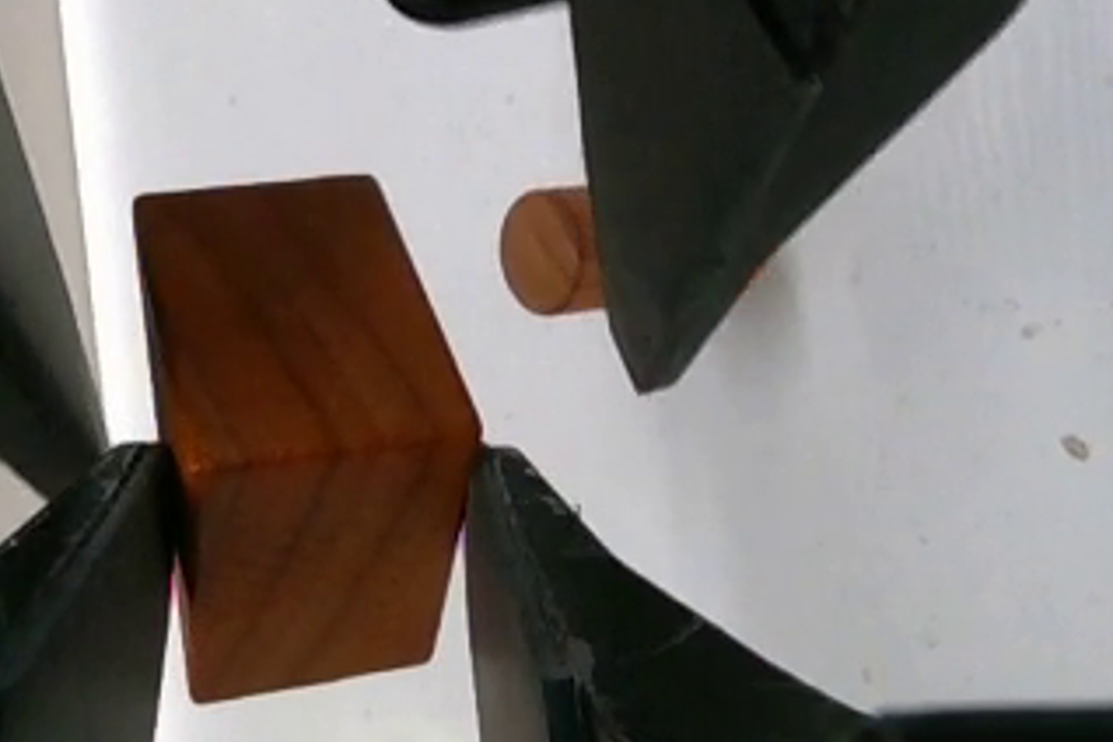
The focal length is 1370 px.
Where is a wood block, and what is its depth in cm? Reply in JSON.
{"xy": [288, 414], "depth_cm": 13.3}
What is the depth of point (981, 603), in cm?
29.2
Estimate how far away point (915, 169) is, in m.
0.29
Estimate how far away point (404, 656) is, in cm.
15.9
